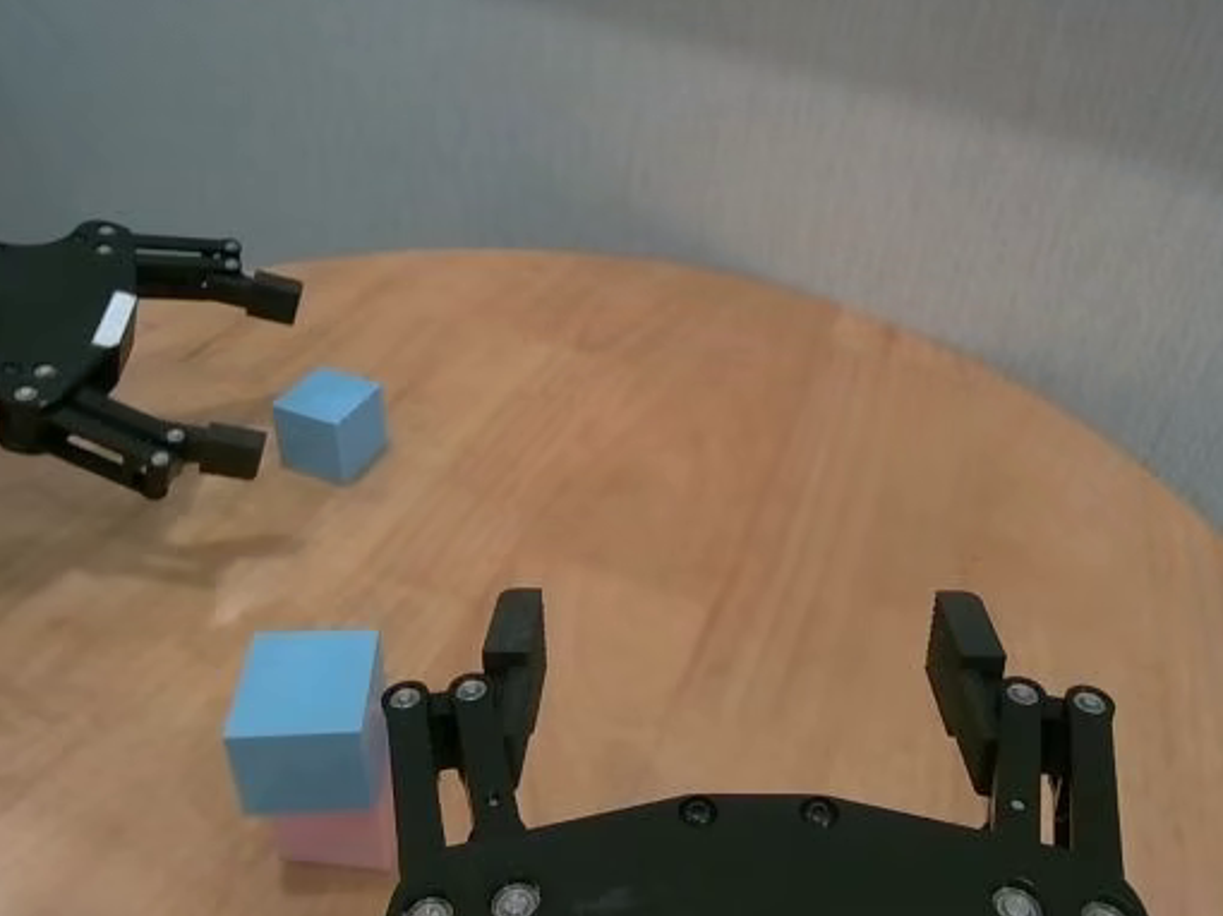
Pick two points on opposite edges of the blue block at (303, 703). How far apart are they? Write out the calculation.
Actual size: about 4.1 cm
Opposite edges: (300, 630), (308, 810)
Size in pixels = sqrt((308 - 300)^2 + (810 - 630)^2) = 180 px
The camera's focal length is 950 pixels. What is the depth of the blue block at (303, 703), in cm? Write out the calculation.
Depth = focal length * actual size / size in pixels = 950 * 4.1 / 180 = 21.6 cm
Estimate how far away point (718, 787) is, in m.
0.269
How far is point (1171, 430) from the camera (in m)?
0.450
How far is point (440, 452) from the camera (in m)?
0.388
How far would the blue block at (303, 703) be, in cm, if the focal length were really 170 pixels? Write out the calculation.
Depth = focal length * actual size / size in pixels = 170 * 4.1 / 180 = 3.9 cm
